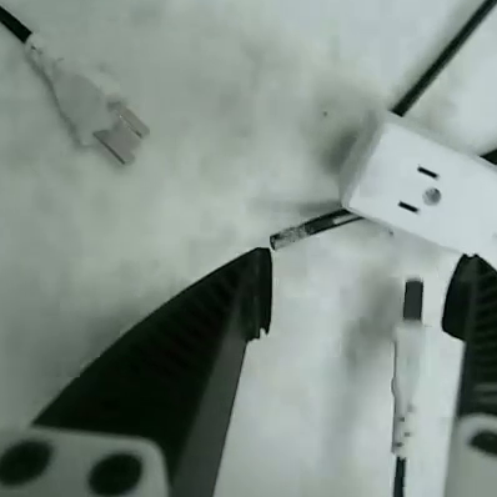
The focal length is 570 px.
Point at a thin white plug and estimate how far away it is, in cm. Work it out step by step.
Position in the image: (95, 113)
Opposite edges: (31, 35), (132, 159)
Span in pixels = sqrt((132 - 31)**2 + (159 - 35)**2) = 160 px
Actual span ~ 5.3 cm
Depth = focal length * actual span / span in pixels = 570 * 5.3 / 160 = 18.9 cm
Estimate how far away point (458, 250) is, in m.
0.175
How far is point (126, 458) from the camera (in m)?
0.073
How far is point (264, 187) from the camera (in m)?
0.199
